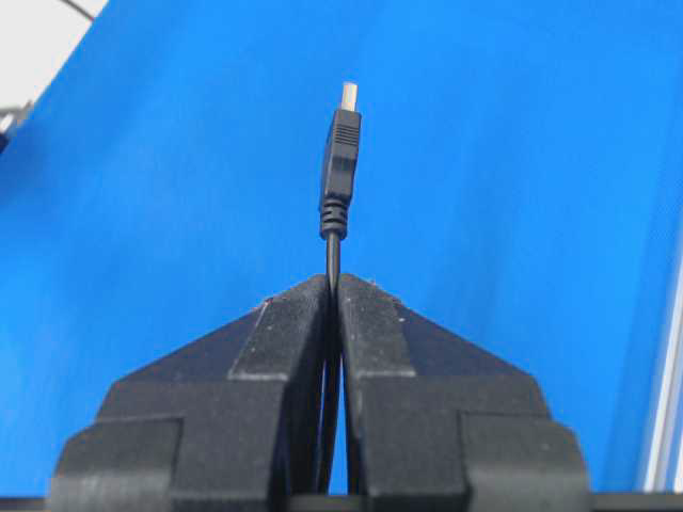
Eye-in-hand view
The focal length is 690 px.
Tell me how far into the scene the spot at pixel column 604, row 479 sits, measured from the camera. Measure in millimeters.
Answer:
Approximately 214mm
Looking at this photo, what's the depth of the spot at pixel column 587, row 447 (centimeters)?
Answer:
Approximately 21.9cm
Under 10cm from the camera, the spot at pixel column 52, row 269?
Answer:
No
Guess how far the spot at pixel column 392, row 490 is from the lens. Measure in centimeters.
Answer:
Approximately 6.4cm
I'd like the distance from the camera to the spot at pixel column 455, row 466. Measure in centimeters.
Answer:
Approximately 6.7cm
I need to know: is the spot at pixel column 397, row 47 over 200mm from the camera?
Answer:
Yes
